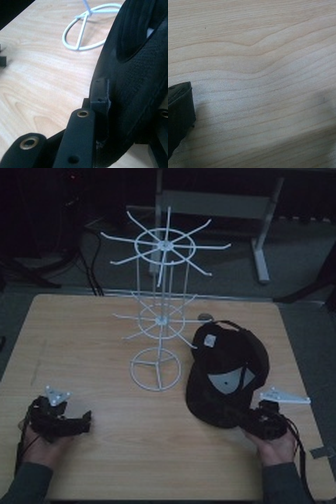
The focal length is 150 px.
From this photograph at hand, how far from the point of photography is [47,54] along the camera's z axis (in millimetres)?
313

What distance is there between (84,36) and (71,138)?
0.260 meters

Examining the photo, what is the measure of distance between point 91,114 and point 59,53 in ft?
0.783

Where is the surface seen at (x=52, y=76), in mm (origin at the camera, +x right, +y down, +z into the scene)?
(-51, -12, 260)

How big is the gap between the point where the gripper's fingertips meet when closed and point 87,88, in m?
0.101

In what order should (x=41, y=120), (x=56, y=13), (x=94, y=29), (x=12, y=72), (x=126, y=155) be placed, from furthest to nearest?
(x=56, y=13) > (x=12, y=72) > (x=94, y=29) > (x=41, y=120) > (x=126, y=155)

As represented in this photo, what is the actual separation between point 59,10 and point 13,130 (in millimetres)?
336

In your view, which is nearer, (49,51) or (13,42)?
(49,51)

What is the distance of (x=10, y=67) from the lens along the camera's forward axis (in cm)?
34.6

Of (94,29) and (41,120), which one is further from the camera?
(94,29)

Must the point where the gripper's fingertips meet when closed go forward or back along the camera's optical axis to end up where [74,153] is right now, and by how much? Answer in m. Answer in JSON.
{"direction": "back", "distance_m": 0.060}

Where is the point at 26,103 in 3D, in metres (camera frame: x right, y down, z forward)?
(-0.089, 0.031, 0.249)

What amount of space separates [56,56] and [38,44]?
3.66 inches

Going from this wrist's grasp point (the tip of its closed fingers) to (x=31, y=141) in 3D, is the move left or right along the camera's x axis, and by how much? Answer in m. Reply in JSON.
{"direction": "left", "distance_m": 0.042}

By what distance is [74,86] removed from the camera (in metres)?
0.224

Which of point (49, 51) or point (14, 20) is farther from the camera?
point (14, 20)

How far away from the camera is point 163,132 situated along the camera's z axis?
0.060 meters

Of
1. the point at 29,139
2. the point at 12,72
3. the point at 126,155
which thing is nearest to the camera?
the point at 29,139

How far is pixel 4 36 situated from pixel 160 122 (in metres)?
0.538

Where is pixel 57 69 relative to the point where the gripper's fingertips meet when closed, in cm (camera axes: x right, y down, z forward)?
(-6.5, -3.1, 15.5)

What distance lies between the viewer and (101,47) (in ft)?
0.813

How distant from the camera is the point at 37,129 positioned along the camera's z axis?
0.208 m

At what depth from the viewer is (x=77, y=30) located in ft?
1.045

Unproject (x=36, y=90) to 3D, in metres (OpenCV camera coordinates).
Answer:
(-0.077, 0.011, 0.258)

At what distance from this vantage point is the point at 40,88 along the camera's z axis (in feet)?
0.840

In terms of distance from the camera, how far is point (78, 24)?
329 millimetres

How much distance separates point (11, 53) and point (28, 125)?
241mm
